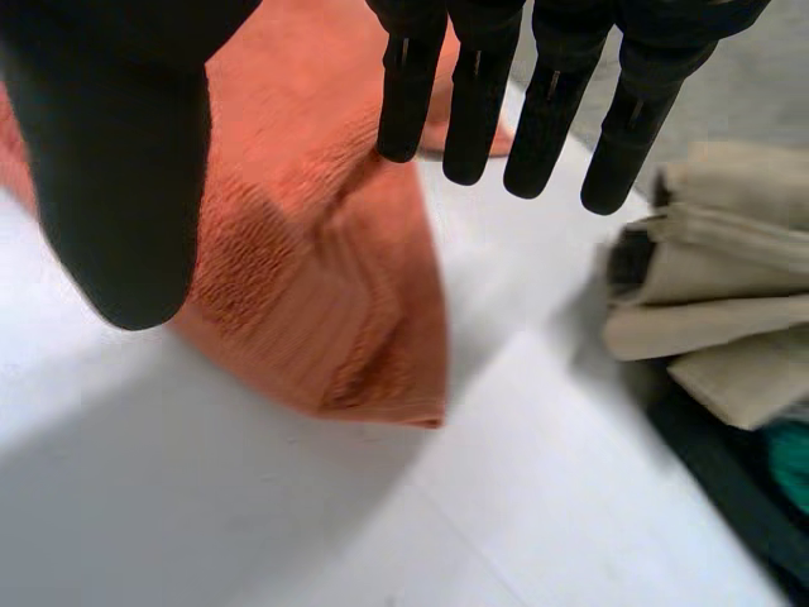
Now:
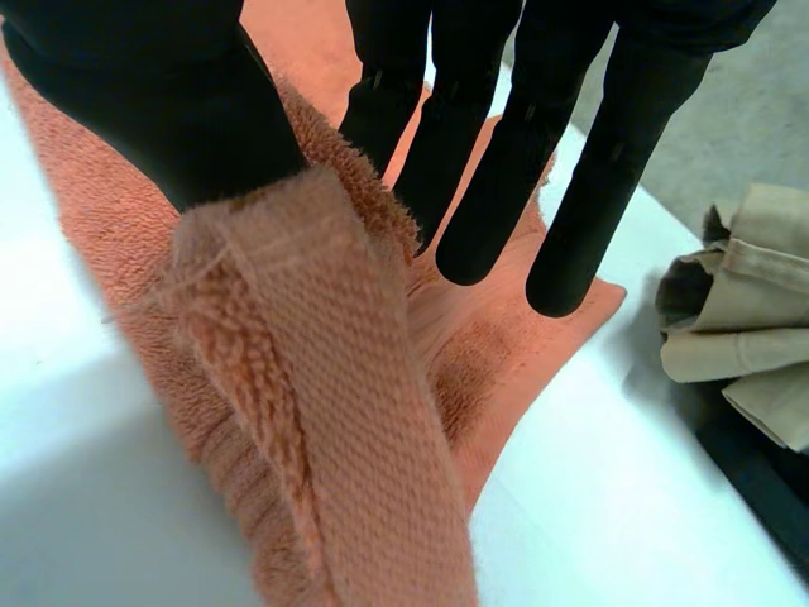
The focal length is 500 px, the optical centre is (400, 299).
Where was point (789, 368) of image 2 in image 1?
[738, 342]
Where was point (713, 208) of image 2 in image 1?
[659, 171]
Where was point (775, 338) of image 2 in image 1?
[724, 310]
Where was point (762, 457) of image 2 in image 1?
[712, 434]
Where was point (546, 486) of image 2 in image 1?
[478, 488]
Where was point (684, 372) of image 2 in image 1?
[629, 349]
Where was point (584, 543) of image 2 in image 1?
[521, 549]
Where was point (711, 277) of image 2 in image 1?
[655, 245]
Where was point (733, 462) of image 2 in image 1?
[683, 440]
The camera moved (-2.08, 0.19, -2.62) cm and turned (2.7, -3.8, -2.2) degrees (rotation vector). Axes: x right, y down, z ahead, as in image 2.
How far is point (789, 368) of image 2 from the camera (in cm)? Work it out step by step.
Same point in image 1: (738, 342)
Lens distortion: small
Corrected for the turn = (738, 342) rotated by (-2.7, 3.8, 2.2) degrees = (788, 383)
Disparity in y = 383 − 368 = 15 px
Pixels from centre = 383 − 299 = 84 px
Depth = (focal length × move down − pixels from centre × move ahead) ÷ disparity = (500 × 0.19 − 84 × (-2.62)) ÷ 15 = (95 − (-220.08)) ÷ 15 = 315.08 ÷ 15 = 21.0 cm
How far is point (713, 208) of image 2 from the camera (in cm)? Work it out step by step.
Same point in image 1: (659, 171)
Lens distortion: small
Corrected for the turn = (659, 171) rotated by (-2.7, 3.8, 2.2) degrees = (704, 202)
Disparity in x = 704 − 713 = -9 px, too small to triangulate
Depth by eye ≈ 32.2 cm
